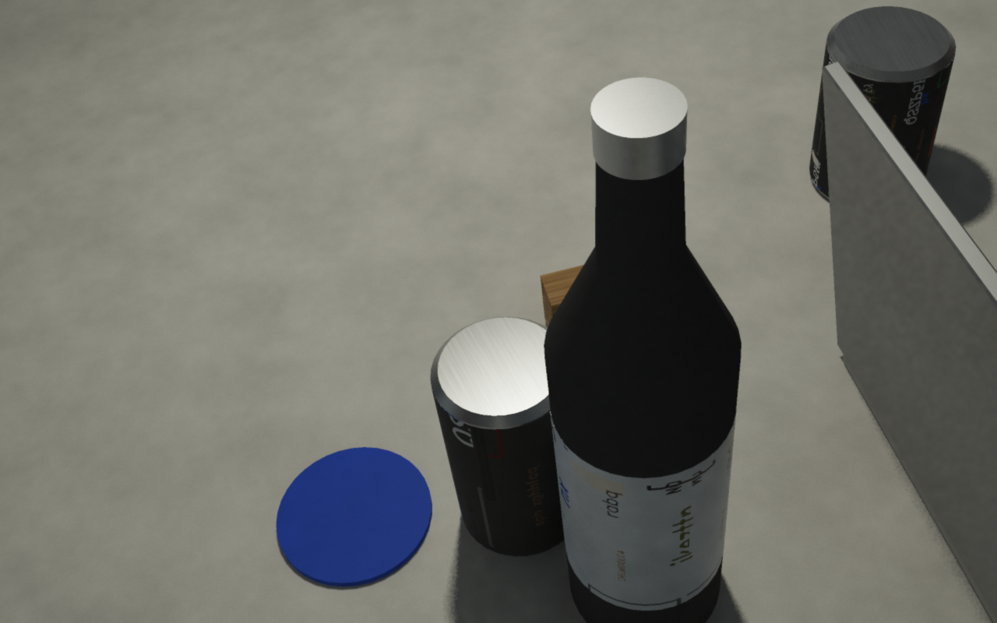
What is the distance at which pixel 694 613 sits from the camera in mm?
537

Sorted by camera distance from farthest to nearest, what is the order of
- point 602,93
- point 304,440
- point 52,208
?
1. point 52,208
2. point 304,440
3. point 602,93

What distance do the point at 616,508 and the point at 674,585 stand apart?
6.9 cm

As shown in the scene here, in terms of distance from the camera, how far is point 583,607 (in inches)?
21.80

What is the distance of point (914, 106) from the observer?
0.67 metres

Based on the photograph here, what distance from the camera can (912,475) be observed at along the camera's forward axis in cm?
59.3

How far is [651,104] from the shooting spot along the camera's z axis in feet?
1.16

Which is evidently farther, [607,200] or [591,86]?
[591,86]

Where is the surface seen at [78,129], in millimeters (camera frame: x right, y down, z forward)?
(-327, -141, 879)

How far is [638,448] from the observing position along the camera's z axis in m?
0.42

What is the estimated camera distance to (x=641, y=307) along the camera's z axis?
0.39 metres

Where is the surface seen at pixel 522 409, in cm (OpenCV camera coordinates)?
(1.1, 4.3, 50.3)

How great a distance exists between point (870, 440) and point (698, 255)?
0.17 m

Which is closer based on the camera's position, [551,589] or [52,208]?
[551,589]

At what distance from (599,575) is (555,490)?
0.181 feet

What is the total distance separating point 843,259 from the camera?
0.57m

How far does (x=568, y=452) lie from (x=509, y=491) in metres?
0.09
